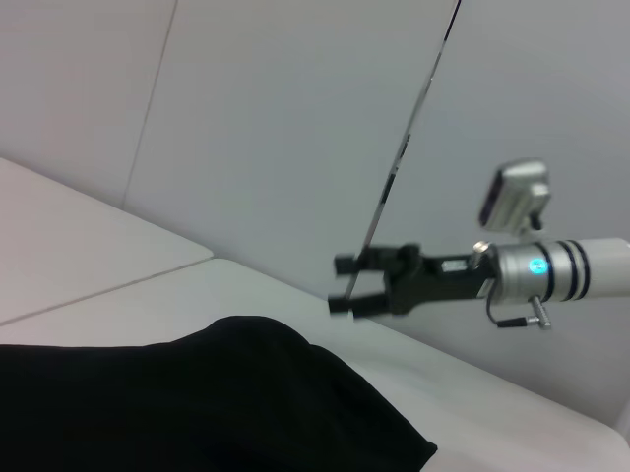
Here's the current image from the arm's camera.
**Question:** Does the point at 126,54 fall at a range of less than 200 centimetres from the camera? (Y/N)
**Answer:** Y

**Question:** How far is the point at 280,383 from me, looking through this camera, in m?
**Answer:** 0.471 metres or so.

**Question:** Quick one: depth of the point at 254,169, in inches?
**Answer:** 34.7 inches, roughly.

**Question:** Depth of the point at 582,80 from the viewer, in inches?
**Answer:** The camera is 29.0 inches from the point at 582,80.

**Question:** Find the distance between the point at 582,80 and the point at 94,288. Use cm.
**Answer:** Estimated: 62.0 centimetres.

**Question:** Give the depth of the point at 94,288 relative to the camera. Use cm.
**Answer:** It's roughly 63.8 centimetres from the lens.

